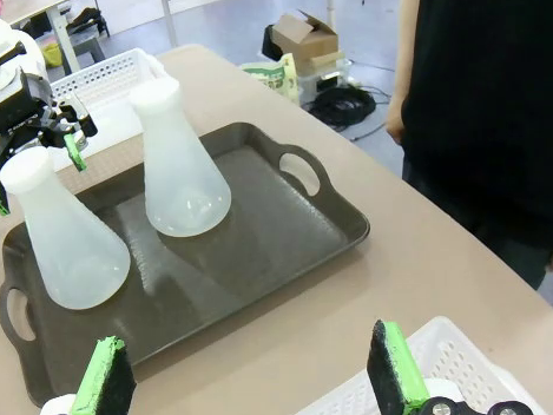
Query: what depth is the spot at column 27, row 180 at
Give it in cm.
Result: Close to 32.5 cm.
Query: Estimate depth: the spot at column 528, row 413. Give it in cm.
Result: It's 8.1 cm away.
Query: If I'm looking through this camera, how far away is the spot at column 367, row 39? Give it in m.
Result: About 2.962 m.
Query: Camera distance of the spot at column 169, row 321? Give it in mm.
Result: Estimated at 408 mm.
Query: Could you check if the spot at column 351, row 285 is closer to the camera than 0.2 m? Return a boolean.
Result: False
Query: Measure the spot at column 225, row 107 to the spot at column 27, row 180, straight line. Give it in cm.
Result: I'd say 42.3 cm.
